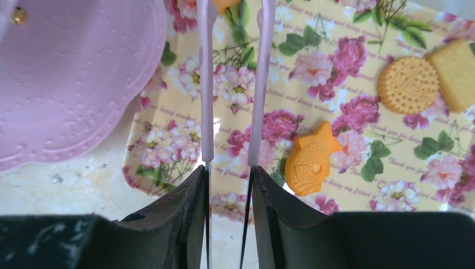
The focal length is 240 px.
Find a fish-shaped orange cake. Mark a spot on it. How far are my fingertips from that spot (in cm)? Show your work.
Where the fingertips would meet: pixel (231, 169), depth: about 14.9 cm
Fish-shaped orange cake: pixel (309, 158), depth: about 19.3 cm
Ahead = object depth - fingertip depth = 19.3 - 14.9 = 4.4 cm
Right of the fingertips: about 6.1 cm
Down from the fingertips: about -0.3 cm
Straight-line distance = sqrt(ahead^2 + right^2 + down^2) = sqrt(4.4^2 + 6.1^2 + (-0.3)^2) = 7.5 cm
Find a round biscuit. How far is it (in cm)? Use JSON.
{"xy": [407, 84], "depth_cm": 19.9}
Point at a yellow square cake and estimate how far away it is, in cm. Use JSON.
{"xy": [456, 64], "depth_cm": 20.2}
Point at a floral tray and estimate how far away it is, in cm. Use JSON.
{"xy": [348, 33], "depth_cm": 20.8}
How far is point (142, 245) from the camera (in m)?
0.046
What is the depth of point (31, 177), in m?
0.214
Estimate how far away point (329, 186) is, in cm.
21.3
